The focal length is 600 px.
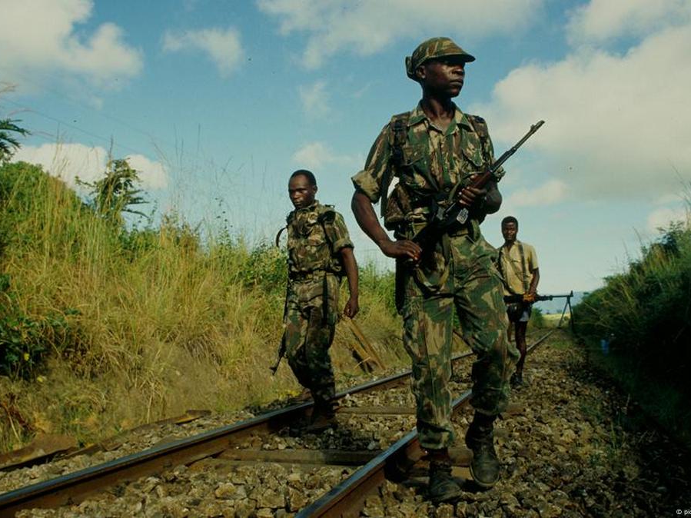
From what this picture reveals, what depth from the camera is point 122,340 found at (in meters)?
5.92

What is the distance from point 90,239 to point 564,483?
5.27 metres

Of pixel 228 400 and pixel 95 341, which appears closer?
pixel 95 341

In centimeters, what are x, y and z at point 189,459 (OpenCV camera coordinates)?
(-105, 136, 410)

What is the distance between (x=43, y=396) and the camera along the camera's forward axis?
5.19m

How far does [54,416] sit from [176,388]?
4.42 feet

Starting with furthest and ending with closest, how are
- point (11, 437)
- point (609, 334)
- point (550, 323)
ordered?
point (550, 323), point (609, 334), point (11, 437)

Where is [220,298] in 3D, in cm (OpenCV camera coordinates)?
(-160, 51, 781)

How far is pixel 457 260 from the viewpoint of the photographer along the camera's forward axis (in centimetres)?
325

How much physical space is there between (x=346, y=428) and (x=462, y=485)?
72.7 inches

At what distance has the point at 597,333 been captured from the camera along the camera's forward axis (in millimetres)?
17881

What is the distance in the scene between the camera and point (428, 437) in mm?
3231

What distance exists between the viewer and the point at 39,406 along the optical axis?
5086mm

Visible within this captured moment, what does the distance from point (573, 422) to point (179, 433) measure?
11.0ft

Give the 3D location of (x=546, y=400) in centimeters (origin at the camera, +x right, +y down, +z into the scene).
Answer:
(210, 148, 622)

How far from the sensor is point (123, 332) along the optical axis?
5.99 meters

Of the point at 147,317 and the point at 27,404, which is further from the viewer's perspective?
the point at 147,317

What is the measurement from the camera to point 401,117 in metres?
3.47

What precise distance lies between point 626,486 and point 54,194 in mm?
6249

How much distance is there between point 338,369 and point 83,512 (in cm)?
621

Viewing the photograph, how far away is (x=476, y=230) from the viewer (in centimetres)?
332

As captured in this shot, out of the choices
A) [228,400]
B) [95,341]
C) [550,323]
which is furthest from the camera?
[550,323]

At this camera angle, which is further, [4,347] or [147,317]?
[147,317]
